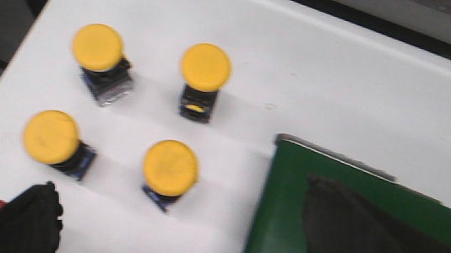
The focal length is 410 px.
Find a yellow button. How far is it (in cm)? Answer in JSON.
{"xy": [170, 164], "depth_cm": 27.6}
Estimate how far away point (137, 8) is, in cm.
40.6
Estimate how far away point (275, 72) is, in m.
0.387
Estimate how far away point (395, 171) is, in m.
0.356
